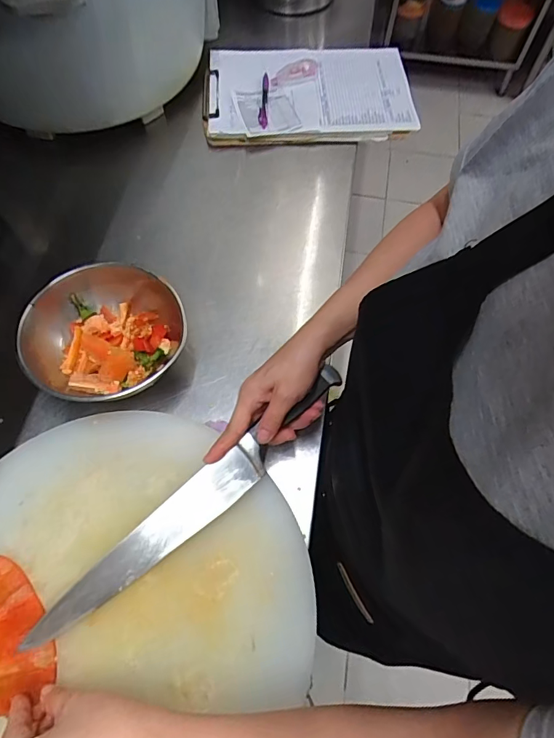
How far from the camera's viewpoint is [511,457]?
0.20 meters

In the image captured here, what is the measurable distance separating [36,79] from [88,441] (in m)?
0.53

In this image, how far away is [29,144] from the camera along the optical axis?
667mm

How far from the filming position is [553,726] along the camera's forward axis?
207 mm

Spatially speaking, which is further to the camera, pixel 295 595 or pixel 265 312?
pixel 265 312

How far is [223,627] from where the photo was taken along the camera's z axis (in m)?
0.39

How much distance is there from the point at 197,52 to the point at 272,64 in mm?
167

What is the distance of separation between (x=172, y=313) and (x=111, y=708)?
392mm

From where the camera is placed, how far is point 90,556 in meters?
0.41

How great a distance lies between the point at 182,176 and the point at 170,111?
0.14m

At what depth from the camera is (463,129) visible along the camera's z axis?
1957mm

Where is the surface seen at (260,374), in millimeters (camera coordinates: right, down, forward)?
(-16, 5, 418)

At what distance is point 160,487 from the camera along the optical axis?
1.468ft

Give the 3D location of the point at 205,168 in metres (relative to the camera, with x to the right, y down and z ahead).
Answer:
(-0.110, -0.307, 0.677)

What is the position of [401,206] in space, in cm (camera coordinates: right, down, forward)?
(48.5, -63.4, 172.4)

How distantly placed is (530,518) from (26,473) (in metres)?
0.45

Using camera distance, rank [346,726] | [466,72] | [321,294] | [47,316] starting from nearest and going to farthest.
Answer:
[346,726] < [47,316] < [321,294] < [466,72]

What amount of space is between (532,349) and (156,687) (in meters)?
0.39

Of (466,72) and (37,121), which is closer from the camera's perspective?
(37,121)

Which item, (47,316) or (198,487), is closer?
(198,487)

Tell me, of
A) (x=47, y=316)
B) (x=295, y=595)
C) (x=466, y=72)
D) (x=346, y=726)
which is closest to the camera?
(x=346, y=726)

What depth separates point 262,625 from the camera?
391 millimetres

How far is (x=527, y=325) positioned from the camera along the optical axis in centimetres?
21.4
